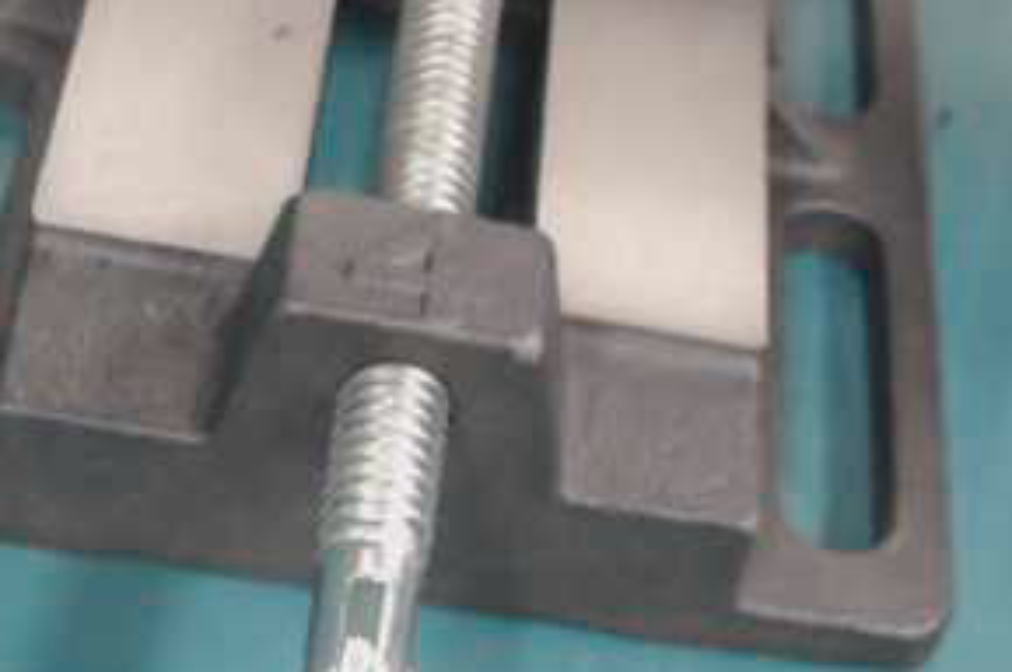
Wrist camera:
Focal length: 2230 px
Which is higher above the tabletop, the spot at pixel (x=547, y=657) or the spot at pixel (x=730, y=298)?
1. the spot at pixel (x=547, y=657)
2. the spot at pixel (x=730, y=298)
2
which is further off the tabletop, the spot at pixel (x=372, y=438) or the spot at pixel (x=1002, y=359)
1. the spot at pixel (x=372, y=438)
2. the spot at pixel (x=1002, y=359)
1
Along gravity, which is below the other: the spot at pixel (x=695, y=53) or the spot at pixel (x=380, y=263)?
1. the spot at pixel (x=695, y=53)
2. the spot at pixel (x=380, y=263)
1
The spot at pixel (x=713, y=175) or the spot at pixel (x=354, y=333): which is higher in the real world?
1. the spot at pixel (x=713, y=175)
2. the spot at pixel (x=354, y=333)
2
